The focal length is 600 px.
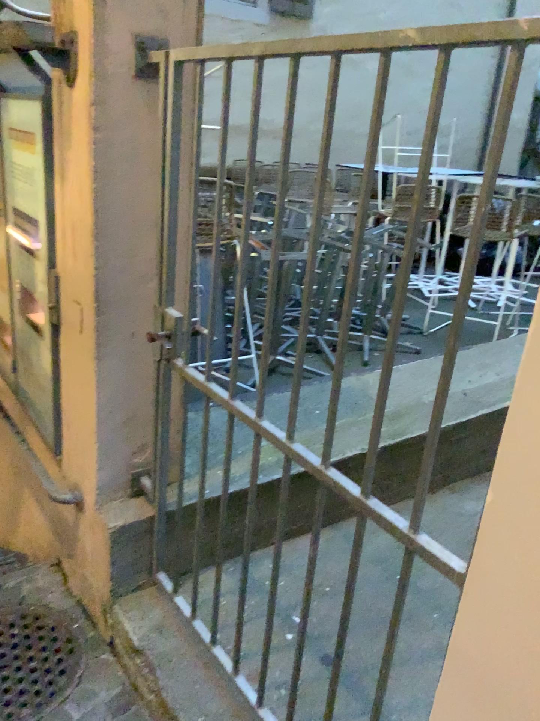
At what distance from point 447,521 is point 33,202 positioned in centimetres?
225

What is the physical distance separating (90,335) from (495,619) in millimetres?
1440

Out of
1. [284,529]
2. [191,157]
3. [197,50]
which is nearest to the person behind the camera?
[197,50]

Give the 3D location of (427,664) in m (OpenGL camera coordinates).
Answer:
(0.52, -1.02, -1.94)

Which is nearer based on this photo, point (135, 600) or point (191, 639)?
point (191, 639)

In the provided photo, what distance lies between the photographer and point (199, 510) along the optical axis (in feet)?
7.25

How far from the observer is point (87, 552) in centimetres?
217

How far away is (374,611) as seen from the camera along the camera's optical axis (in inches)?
84.5

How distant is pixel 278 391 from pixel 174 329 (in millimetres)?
1298

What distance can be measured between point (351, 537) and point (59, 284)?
1.38m

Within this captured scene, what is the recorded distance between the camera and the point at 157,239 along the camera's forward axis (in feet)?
6.24

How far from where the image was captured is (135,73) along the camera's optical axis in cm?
165

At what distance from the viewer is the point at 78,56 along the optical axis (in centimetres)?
163

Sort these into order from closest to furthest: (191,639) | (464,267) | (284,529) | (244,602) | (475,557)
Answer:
(475,557) → (464,267) → (191,639) → (244,602) → (284,529)

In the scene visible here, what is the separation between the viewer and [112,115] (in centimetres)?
165

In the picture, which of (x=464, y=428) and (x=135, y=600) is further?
(x=464, y=428)

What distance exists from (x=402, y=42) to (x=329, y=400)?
2.13 ft

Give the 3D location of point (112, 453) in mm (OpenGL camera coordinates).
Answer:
(-532, -342, -2023)

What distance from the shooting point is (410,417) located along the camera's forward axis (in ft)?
9.69

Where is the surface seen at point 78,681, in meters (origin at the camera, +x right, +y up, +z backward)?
(-0.64, -1.10, -2.00)

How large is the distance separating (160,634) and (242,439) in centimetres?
76

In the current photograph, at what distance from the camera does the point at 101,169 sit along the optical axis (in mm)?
1685

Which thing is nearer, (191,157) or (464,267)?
(464,267)
